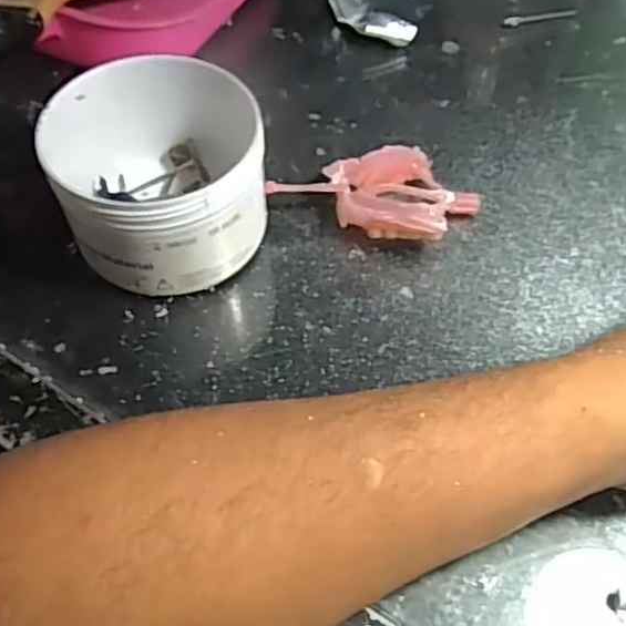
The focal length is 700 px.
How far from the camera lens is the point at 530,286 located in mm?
332

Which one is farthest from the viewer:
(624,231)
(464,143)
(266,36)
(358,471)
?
(266,36)

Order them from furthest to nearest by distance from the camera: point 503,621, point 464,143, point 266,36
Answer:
point 266,36
point 464,143
point 503,621

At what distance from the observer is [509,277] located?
33.5 cm

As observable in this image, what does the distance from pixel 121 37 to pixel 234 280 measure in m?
0.179

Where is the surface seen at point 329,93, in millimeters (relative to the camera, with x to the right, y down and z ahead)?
(10, -122, 415)

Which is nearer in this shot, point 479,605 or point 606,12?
point 479,605

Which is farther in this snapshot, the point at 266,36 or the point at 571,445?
the point at 266,36

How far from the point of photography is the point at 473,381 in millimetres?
229

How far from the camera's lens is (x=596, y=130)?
39.7 cm

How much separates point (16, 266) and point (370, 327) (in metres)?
0.171

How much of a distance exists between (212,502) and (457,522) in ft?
0.250

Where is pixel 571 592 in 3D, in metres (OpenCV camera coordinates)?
(0.094, 0.102, 0.245)

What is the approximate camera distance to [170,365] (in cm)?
30.7

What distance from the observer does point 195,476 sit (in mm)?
204

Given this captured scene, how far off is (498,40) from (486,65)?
0.026 metres

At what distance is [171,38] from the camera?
1.407 feet

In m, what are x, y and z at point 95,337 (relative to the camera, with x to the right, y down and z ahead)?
(-0.097, 0.012, 0.316)

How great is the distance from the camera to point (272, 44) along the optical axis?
0.440m

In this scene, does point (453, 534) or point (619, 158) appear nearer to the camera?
point (453, 534)

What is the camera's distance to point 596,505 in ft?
0.875

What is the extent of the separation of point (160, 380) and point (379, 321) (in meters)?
0.101

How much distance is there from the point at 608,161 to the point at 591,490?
21.3cm
